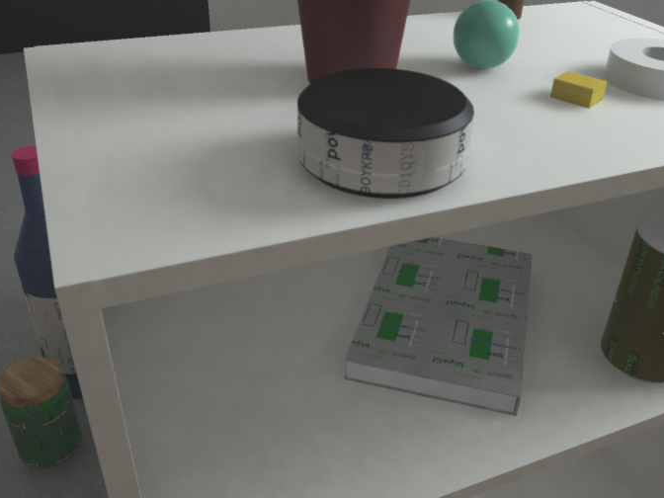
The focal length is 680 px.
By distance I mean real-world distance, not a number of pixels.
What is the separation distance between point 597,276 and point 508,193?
36.6 centimetres

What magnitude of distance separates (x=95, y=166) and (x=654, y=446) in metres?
0.584

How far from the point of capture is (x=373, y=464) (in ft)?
1.501

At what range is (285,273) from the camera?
63.7 cm

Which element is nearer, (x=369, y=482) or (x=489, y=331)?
(x=369, y=482)

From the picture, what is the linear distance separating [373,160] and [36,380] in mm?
530

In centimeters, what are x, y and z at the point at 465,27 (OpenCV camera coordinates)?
(8.7, -14.5, 44.3)

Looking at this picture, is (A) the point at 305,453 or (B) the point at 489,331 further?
(B) the point at 489,331

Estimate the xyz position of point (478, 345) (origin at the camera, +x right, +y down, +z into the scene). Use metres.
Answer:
(0.114, 0.075, 0.529)

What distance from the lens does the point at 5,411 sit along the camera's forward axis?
0.690 m

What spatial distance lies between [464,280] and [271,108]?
27.4 cm

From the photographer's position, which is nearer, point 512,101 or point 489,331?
point 512,101

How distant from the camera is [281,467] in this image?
455 millimetres

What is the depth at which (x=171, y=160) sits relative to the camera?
34.1 centimetres

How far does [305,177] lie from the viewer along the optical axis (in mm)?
330

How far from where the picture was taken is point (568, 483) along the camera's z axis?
0.708 meters

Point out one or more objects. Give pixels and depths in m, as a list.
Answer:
- book (447,324): 0.549 m
- ball (486,34): 0.437 m

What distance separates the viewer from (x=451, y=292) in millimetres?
584
